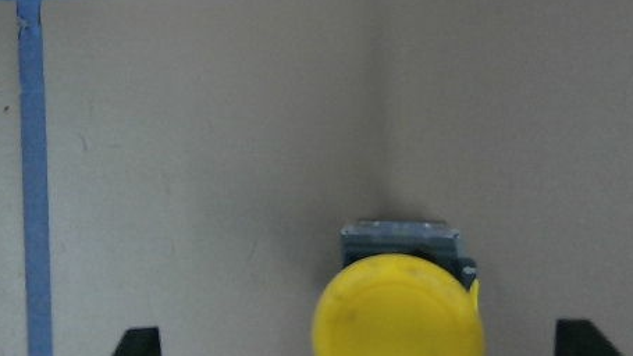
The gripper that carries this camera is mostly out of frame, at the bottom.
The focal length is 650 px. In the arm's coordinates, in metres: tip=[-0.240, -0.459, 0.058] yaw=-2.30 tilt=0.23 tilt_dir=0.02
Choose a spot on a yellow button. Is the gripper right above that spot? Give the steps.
Yellow button: pixel (397, 313)
Where the gripper would land: (362, 318)
Error right in the picture ≈ 0.009 m
Error up in the picture ≈ 0.002 m
Picture right, in the arm's axes = (cos(yaw), sin(yaw)) = (cos(-2.30), sin(-2.30)) = (-0.666, -0.746)
Picture up, in the arm's axes = (-sin(yaw), cos(yaw)) = (0.746, -0.666)
Move = error right × picture right + error up × picture up = 0.009 × (-0.666, -0.746) + 0.002 × (0.746, -0.666) = (-0.005, -0.008) m
New position = tip + move = (-0.240, -0.459) + (-0.005, -0.008) = (-0.245, -0.467) m
Distance to move = √((-0.005)² + (-0.008)²) = 0.009 m
Lined up (within 0.02 m)? 0.009 < 0.02, so yes
